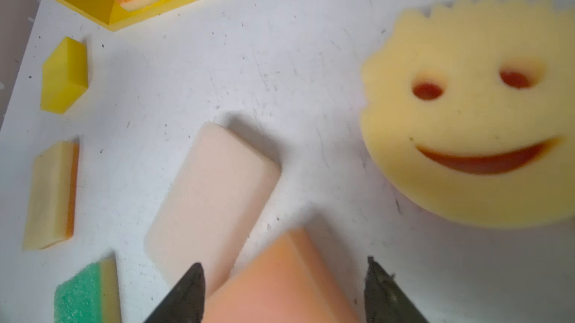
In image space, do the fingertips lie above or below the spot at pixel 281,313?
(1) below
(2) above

(2)

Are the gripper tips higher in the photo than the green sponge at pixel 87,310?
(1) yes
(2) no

(1)

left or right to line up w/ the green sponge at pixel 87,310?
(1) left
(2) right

(1)

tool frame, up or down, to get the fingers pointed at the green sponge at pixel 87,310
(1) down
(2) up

(1)

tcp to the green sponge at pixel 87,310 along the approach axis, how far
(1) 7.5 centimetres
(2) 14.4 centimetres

(1)

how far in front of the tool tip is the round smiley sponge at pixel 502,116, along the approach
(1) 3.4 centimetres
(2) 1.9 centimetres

(1)

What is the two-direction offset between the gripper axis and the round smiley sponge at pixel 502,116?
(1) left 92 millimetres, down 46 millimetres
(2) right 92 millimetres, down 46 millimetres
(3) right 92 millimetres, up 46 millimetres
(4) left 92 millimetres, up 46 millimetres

(3)

